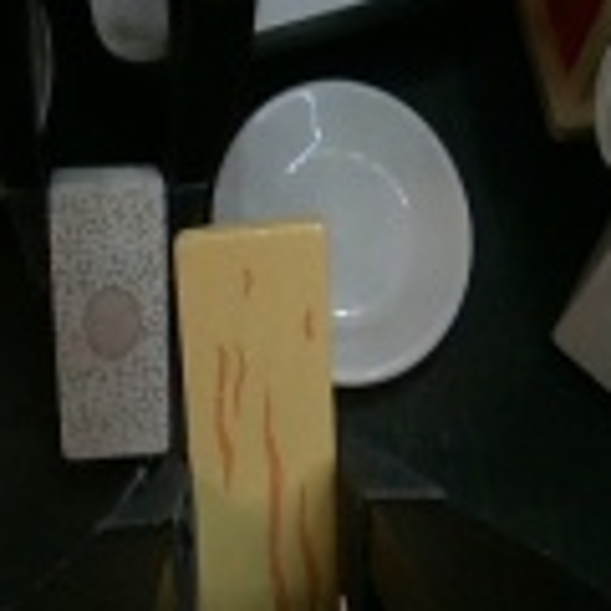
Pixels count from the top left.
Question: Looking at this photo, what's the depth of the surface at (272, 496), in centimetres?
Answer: 11.1 centimetres

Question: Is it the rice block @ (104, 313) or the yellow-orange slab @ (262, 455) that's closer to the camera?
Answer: The yellow-orange slab

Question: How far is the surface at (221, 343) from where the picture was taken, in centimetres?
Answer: 11.0 centimetres

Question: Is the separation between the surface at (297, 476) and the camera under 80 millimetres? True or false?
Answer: False

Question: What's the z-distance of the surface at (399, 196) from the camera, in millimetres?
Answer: 358 millimetres

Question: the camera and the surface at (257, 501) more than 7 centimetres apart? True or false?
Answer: True

